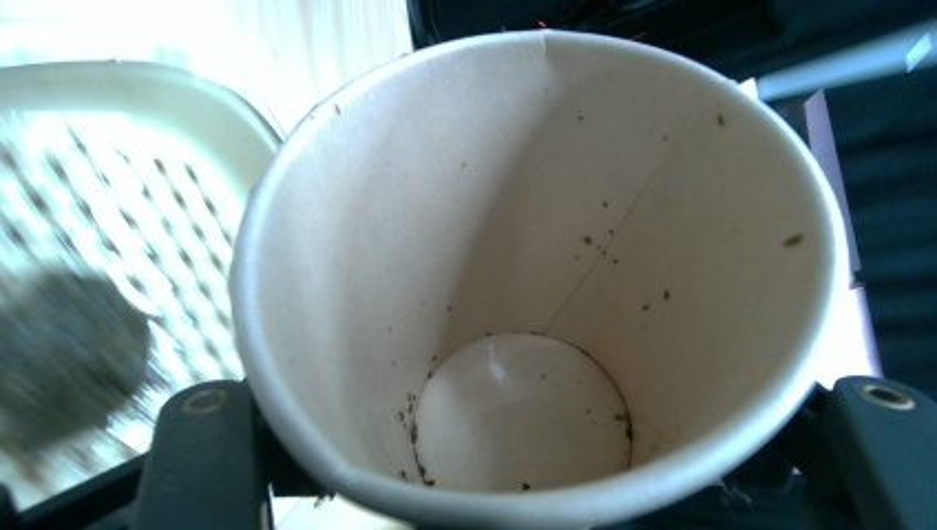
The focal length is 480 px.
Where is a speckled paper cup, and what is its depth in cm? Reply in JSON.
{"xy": [540, 274], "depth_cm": 15.5}
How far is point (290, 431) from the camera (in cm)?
5.7
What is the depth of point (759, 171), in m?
0.081
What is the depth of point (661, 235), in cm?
10.9
